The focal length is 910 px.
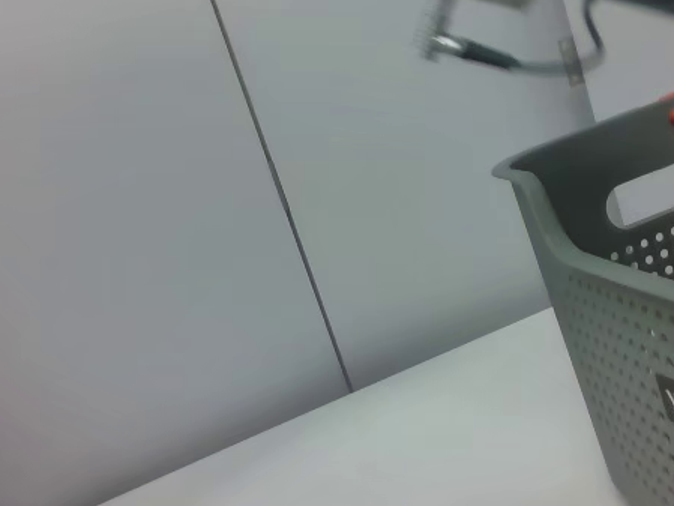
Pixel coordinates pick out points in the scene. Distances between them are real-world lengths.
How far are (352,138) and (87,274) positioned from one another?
0.846 ft

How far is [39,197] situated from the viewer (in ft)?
2.481

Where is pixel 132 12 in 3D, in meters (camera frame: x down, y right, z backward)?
(-0.199, -0.168, -0.750)

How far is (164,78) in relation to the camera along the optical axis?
766 mm

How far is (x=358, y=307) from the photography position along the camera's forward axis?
2.772 feet

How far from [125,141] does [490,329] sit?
381 mm

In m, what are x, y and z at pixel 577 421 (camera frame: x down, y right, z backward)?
(0.112, 0.160, -0.612)

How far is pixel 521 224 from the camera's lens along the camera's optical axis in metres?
0.854

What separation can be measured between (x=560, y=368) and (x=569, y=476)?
16.1 cm

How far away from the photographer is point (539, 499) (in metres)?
0.537

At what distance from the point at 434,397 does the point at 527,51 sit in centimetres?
32.2

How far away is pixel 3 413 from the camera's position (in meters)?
0.779

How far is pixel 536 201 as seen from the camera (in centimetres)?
42.8

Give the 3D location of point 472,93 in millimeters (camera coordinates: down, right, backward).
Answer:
(-144, 122, -817)

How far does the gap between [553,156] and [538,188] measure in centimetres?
8.1

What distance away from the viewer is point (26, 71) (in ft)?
2.421

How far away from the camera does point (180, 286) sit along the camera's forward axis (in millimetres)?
801

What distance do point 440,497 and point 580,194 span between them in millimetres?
211
